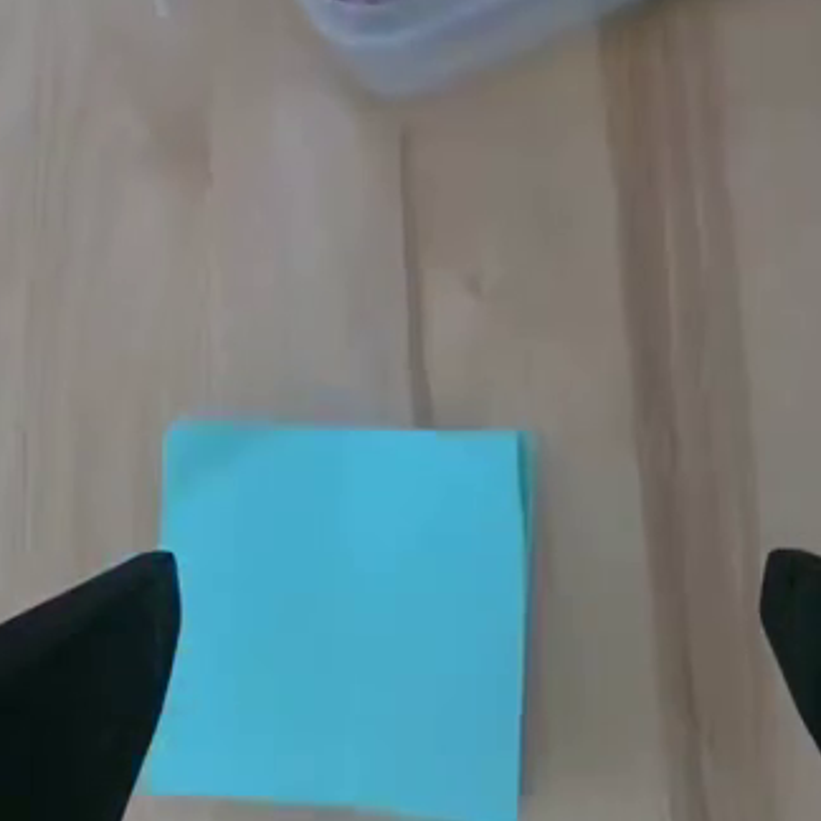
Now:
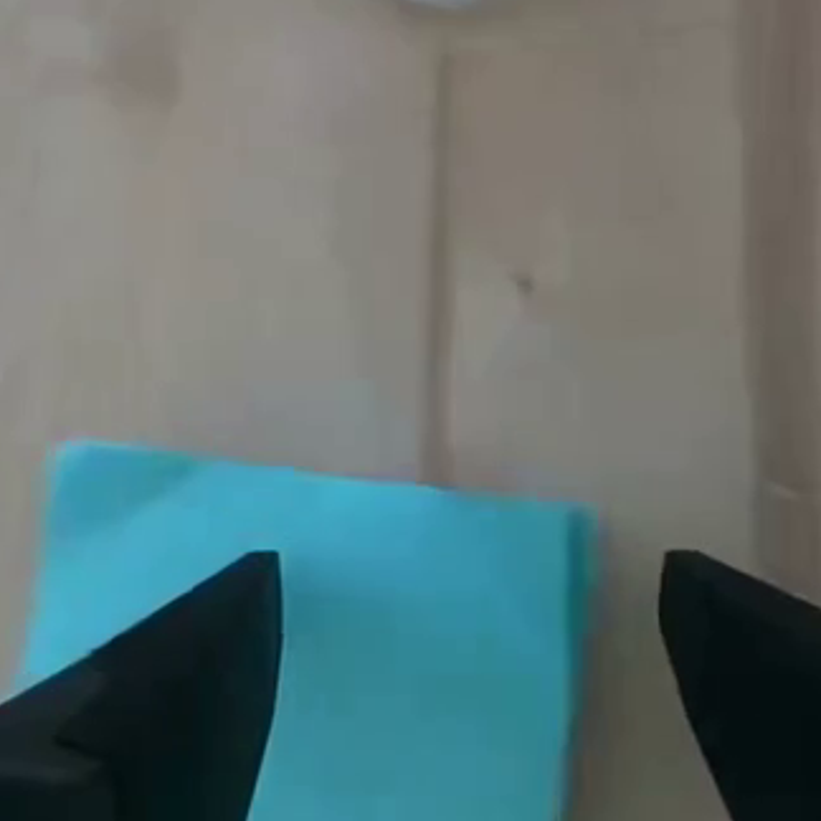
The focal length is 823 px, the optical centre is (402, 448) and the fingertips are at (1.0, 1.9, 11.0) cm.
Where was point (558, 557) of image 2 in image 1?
[512, 471]
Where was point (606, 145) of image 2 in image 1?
[522, 191]
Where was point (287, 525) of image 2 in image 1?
[325, 466]
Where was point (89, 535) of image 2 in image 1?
[198, 487]
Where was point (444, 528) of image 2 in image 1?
[435, 450]
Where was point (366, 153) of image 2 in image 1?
[354, 204]
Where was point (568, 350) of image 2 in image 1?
[507, 331]
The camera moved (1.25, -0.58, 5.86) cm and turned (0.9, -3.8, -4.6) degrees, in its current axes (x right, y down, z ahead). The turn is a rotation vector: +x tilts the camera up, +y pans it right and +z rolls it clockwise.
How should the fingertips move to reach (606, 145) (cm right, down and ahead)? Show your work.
In image 1: (522, 191)
Lens distortion: small
Corrected for the turn = (522, 191) rotated by (-0.9, 3.8, 4.6) degrees = (598, 215)
Disparity in y = 215 - 145 = 70 px
Pixels from centre = 215 - 448 = -233 px
Depth = (focal length * move down - pixels from centre * move ahead) / disparity = (823 * (-0.58) - (-233) * 5.86) / 70 = (-477.34 - (-1365.38)) / 70 = 888.04 / 70 = 12.7 cm
Right of the camera = (x - centre x) * depth / focal length = (606 - 402) * 12.7 / 823 = 3.1 cm
Down from the camera = (y - centre y) * depth / focal length = (145 - 448) * 12.7 / 823 = -4.7 cm
From the fingertips = (right, down, depth) - fingertips = (3.1, -4.7, 12.7) - (1.0, 1.9, 11.0) = (2.1, -6.6, 1.7) cm
Between the fingers? no
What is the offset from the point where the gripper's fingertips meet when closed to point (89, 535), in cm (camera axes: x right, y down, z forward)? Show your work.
In image 1: (198, 487)
Lens distortion: small
Corrected for the turn = (198, 487) rotated by (-0.9, 3.8, 4.6) degrees = (252, 485)
Disparity in x = 252 - 89 = 163 px
Pixels from centre = 252 - 402 = -150 px
Depth = (focal length * move right - pixels from centre * move ahead) / disparity = (823 * 1.25 - (-150) * 5.86) / 163 = (1028.75 - (-879)) / 163 = 1907.75 / 163 = 11.7 cm
Right of the camera = (x - centre x) * depth / focal length = (89 - 402) * 11.7 / 823 = -4.4 cm
Down from the camera = (y - centre y) * depth / focal length = (535 - 448) * 11.7 / 823 = 1.2 cm
From the fingertips = (right, down, depth) - fingertips = (-4.4, 1.2, 11.7) - (1.0, 1.9, 11.0) = (-5.4, -0.7, 0.7) cm
Between the fingers? no
